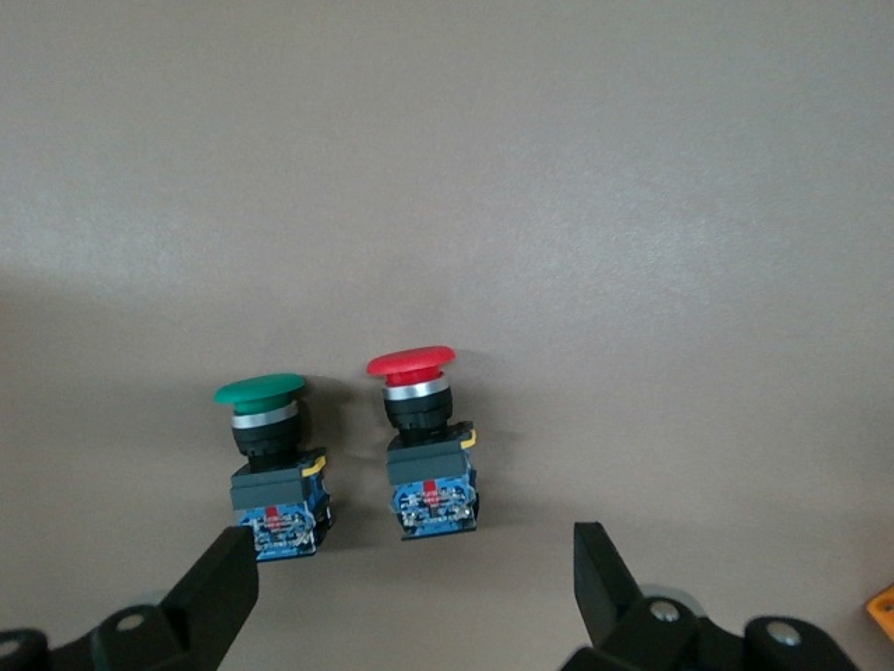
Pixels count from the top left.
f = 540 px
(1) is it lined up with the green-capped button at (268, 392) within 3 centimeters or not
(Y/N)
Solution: N
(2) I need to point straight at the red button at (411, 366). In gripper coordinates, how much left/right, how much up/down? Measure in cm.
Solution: 0.4 centimeters to the left, 4.1 centimeters up
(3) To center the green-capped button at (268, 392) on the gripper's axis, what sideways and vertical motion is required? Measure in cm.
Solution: 6.5 centimeters to the left, 2.9 centimeters up
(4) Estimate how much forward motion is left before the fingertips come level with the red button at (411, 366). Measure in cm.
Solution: ~6.3 centimeters
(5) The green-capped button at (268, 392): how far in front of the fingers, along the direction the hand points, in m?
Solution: ~0.070 meters
